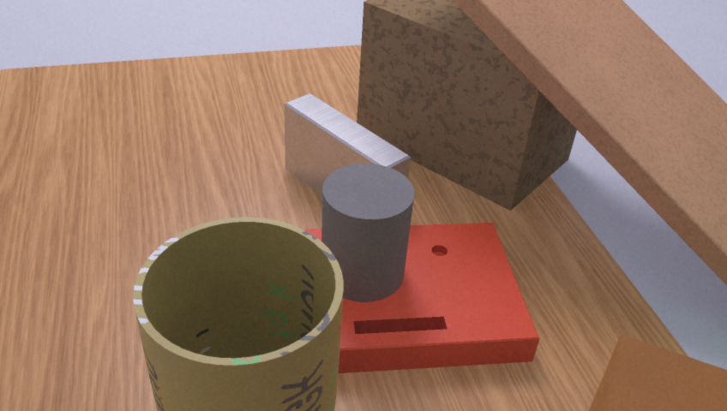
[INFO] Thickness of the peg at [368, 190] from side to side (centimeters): 3.1
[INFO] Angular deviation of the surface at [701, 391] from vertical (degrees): 90
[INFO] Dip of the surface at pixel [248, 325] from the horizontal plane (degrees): 89
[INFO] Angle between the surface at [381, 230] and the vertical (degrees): 0
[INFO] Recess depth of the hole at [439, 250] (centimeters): 0.4
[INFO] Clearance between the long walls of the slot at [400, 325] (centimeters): 0.6
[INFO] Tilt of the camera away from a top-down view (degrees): 51
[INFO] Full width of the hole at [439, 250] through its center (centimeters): 0.6
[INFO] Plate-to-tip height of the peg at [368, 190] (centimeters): 3.9
